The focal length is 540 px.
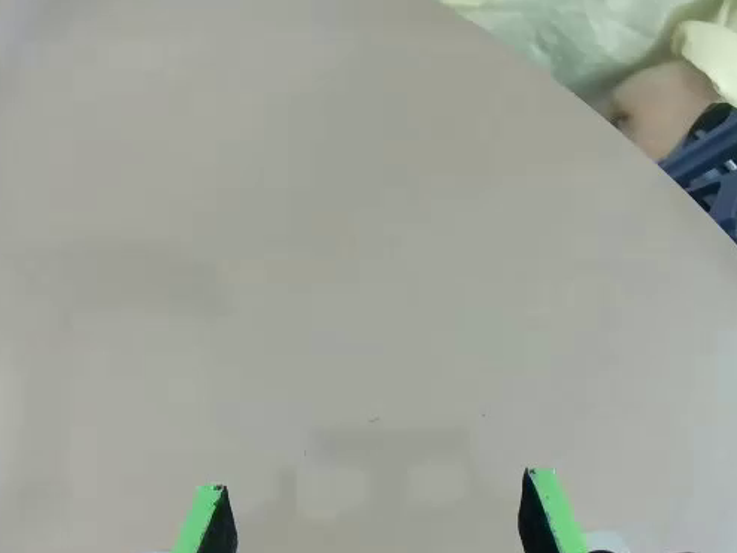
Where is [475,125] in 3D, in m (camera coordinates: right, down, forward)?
(0.067, -0.095, 0.328)

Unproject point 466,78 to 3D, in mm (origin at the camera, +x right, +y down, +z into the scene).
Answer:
(65, -131, 337)

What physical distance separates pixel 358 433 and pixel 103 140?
0.225 m

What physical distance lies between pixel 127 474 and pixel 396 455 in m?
0.141

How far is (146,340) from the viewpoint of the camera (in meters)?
0.265

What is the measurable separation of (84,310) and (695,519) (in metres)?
0.397

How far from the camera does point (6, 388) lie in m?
0.246

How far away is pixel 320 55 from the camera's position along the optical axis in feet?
1.065

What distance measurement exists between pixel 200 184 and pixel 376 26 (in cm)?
16.1

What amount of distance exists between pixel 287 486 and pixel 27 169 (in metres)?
0.242

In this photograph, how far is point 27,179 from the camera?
0.277m

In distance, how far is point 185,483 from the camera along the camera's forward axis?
9.85 inches

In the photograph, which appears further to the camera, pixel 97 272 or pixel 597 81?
pixel 597 81

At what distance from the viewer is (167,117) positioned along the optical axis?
0.299 metres

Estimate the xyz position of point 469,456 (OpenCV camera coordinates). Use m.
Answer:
(0.055, 0.096, 0.275)

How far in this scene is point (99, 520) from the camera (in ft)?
0.778

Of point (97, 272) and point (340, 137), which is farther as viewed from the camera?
point (340, 137)

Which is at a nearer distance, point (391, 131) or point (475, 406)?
point (475, 406)

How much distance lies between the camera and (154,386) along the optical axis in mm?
260

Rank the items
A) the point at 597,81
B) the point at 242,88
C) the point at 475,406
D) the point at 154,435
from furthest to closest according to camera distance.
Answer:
the point at 597,81 → the point at 242,88 → the point at 475,406 → the point at 154,435

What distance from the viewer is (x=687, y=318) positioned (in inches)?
12.52

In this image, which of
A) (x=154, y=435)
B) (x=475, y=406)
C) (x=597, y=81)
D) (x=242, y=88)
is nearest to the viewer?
(x=154, y=435)

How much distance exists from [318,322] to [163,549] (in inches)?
5.76
